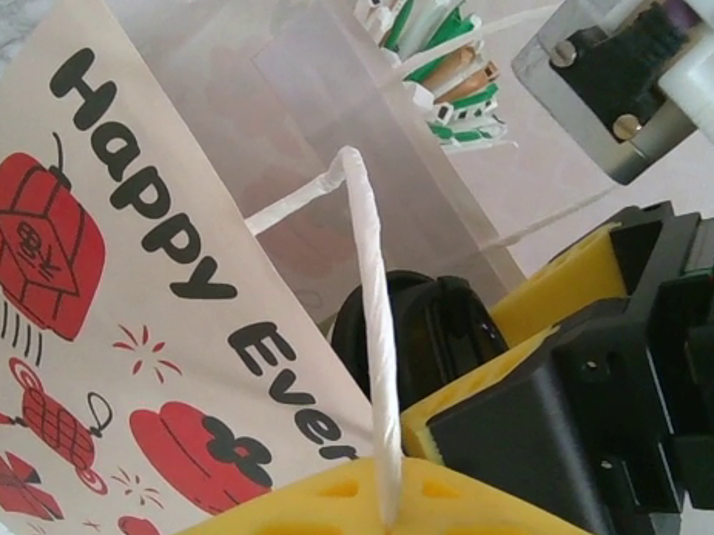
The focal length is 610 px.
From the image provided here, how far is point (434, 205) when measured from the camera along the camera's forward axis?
0.807ft

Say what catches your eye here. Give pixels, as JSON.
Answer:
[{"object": "bag", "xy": [80, 198]}, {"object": "handle", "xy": [364, 276]}]

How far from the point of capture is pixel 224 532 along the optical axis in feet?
0.220

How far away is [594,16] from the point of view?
0.122 metres

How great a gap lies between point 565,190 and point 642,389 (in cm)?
55.5

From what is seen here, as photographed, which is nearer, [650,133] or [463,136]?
[650,133]

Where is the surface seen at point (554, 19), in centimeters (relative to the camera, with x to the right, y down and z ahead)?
(4.1, -5.2, 12.7)

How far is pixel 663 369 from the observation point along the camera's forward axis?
117 millimetres

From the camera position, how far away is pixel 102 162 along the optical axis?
133mm

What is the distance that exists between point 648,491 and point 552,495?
0.020m

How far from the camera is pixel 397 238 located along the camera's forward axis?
0.256 m

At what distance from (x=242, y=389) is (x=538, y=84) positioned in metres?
0.097

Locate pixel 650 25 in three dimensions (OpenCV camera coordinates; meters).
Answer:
(0.056, -0.047, 0.116)

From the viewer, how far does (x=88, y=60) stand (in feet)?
0.410

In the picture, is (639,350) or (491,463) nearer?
(639,350)

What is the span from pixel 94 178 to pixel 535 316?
0.152 metres

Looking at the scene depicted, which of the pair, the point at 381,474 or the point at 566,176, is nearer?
the point at 381,474

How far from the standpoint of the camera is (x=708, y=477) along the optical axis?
11.5 centimetres
